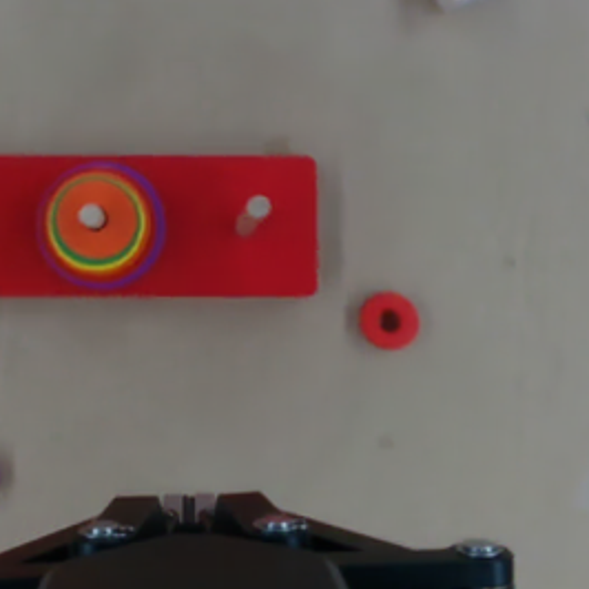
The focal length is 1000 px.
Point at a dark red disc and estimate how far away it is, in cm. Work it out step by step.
Pixel: (388, 311)
Opposite edges: (359, 321), (419, 321)
Size in the image = 419 - 359 = 60 px
True size: about 2.5 cm
Depth = focal length * true size / size in the image = 1000 * 2.5 / 60 = 41.7 cm
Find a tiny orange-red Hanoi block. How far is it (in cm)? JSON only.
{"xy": [87, 226], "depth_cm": 36.2}
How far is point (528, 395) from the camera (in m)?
0.431
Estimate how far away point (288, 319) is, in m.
0.429
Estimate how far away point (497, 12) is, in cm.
43.9
